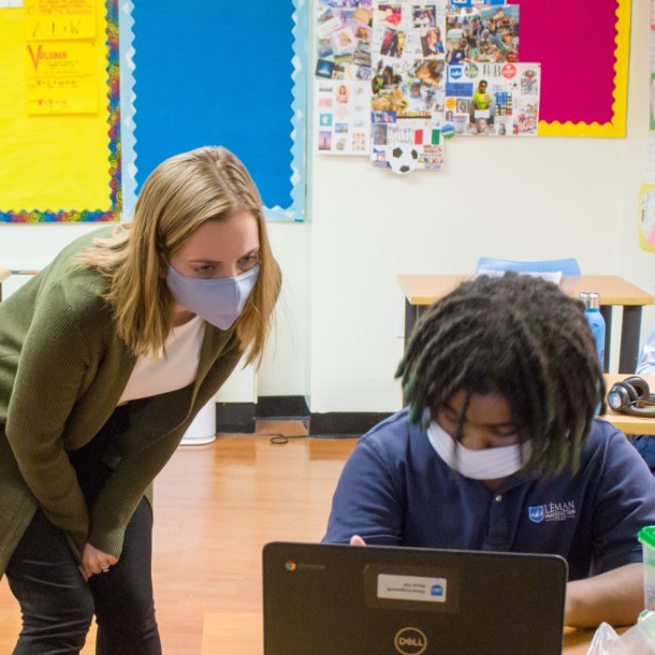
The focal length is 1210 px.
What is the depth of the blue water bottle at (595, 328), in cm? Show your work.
Opposite edges: (581, 292), (604, 370)
True size ≈ 19.9 cm
Size in the image = sqrt((604 - 581)^2 + (370 - 292)^2) = 81 px
Distance from the camera = focal length * true size / size in the image = 1210 * 19.9 / 81 = 297.3 cm
